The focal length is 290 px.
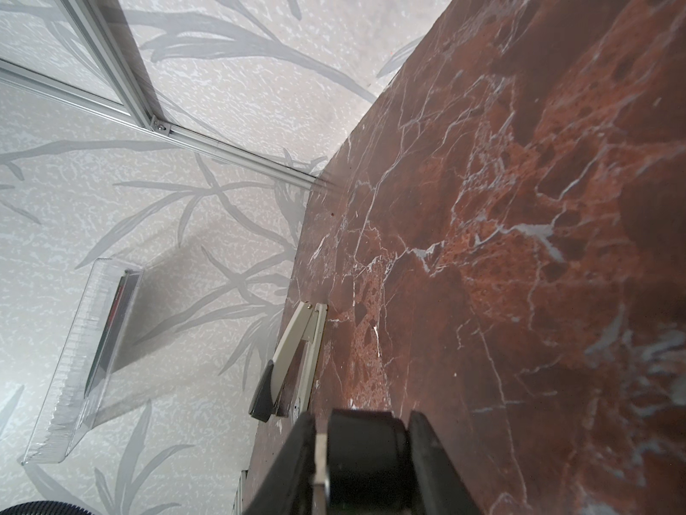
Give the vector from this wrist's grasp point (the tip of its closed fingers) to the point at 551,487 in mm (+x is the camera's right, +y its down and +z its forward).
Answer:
(70, 25, 4)

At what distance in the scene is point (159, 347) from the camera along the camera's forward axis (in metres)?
0.712

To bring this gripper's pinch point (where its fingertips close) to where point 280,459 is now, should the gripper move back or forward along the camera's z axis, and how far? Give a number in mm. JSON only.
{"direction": "back", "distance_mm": 21}

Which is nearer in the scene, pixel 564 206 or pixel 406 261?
pixel 564 206

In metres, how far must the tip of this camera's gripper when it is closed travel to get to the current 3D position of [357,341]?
0.186

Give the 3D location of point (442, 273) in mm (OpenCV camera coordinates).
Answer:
(64, 9, 182)

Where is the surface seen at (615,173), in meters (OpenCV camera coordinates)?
(0.101, -0.029, 0.102)

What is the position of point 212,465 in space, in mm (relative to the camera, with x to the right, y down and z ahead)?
(-321, 482, 736)

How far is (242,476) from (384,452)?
0.847m

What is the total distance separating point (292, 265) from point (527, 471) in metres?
0.742

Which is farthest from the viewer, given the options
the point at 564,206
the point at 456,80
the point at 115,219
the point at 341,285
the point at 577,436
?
the point at 115,219

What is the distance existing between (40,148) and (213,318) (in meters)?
0.493

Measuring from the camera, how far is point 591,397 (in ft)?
0.306

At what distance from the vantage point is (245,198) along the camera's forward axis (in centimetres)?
78.6

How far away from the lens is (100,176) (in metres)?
0.688

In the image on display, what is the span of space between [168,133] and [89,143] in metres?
0.162

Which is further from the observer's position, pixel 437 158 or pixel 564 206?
pixel 437 158

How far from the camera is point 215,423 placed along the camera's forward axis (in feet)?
2.435

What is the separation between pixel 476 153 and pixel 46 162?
2.867 feet

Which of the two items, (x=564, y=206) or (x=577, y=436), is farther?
(x=564, y=206)

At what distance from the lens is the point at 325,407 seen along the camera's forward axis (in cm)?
31.9

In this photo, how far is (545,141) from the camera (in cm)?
13.2

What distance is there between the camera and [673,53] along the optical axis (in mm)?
93

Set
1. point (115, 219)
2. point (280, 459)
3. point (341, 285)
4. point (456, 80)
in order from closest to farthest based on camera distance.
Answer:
point (280, 459)
point (456, 80)
point (341, 285)
point (115, 219)

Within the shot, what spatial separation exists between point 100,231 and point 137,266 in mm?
122

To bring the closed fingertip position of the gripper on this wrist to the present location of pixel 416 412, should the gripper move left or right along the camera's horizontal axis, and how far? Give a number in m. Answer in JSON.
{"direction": "right", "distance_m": 0.020}

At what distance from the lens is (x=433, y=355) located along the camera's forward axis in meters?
0.172
